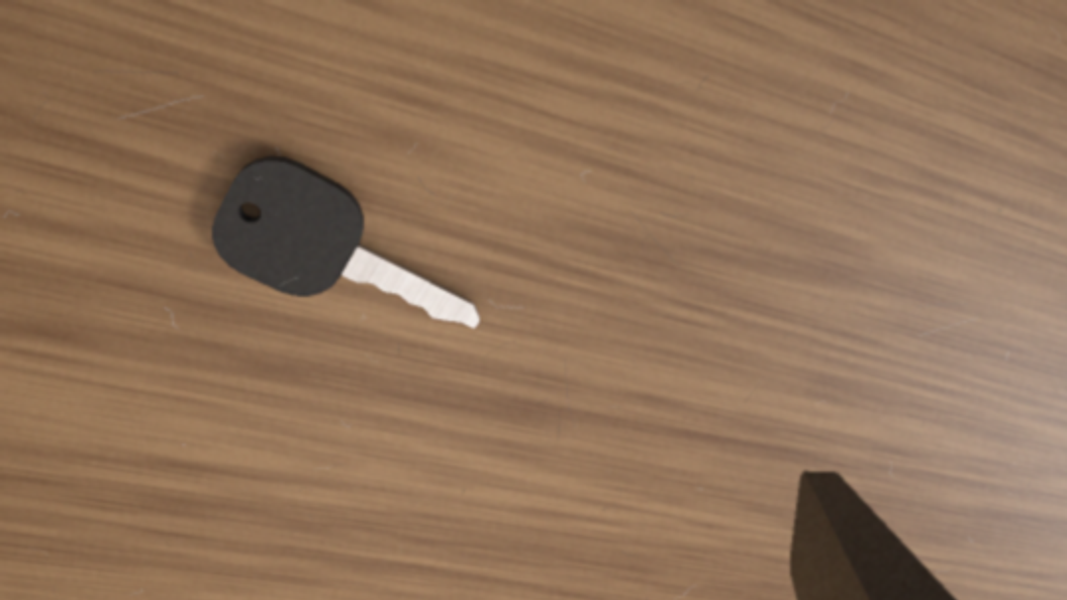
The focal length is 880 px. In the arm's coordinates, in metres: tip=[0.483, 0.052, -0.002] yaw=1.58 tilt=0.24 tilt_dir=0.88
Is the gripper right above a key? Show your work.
Key: pixel (313, 240)
Going straight down, the gripper lands at: (402, 260)
Offset right in the picture ≈ -0.016 m
Offset up in the picture ≈ 0.006 m
Picture right, in the arm's axes = (cos(yaw), sin(yaw)) = (cos(1.58), sin(1.58)) = (-0.009, 1.000)
Picture up, in the arm's axes = (-sin(yaw), cos(yaw)) = (-1.000, -0.009)
Move = offset right · picture right + offset up · picture up = -0.016 · (-0.009, 1.000) + 0.006 · (-1.000, -0.009) = (-0.006, -0.016) m
Goal = tip + move = (0.483, 0.052) + (-0.006, -0.016) = (0.477, 0.036) m
Distance to move = √((-0.006)² + (-0.016)²) = 0.017 m
Lined up (within 0.02 m)? 0.017 < 0.02, so yes
